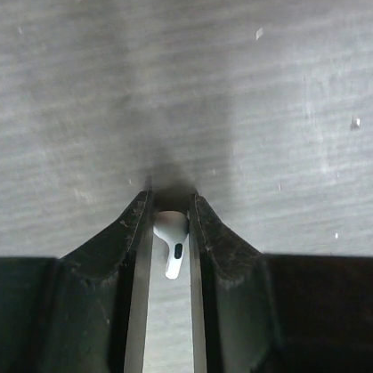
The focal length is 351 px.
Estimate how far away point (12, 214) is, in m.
0.154
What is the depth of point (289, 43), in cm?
12.8
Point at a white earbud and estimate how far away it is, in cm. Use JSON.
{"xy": [172, 240], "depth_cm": 15.3}
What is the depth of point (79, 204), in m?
0.152
